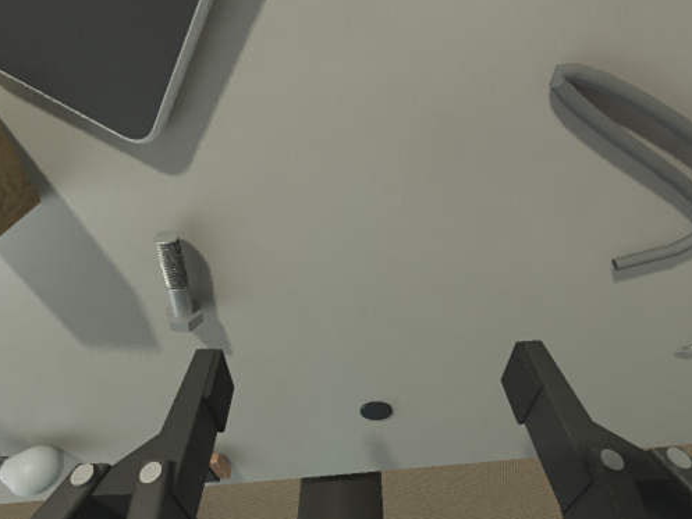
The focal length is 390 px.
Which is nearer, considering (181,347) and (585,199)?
(585,199)

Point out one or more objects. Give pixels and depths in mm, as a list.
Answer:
- bulb [27, 469]: 278 mm
- coin [376, 411]: 261 mm
- bolt [177, 284]: 175 mm

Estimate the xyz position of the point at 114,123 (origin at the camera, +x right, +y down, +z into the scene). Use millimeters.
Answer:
(-79, -47, 132)

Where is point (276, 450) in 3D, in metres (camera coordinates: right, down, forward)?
(-0.055, 0.151, 0.304)

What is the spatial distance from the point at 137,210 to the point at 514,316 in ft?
0.62

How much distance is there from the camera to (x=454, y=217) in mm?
165

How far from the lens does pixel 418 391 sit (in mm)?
249

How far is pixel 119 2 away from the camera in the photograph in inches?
4.32

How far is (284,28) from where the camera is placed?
0.12 m

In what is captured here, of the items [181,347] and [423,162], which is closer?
[423,162]

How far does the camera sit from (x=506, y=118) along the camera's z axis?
0.453ft

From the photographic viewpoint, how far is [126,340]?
0.719ft

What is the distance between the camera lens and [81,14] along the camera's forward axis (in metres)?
0.11

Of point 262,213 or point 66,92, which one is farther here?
point 262,213

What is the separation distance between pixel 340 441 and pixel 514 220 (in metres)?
0.22

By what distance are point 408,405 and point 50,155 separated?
23.6 cm

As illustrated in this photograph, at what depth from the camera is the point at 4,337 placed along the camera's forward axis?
219 millimetres

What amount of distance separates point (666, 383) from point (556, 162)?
0.614 ft
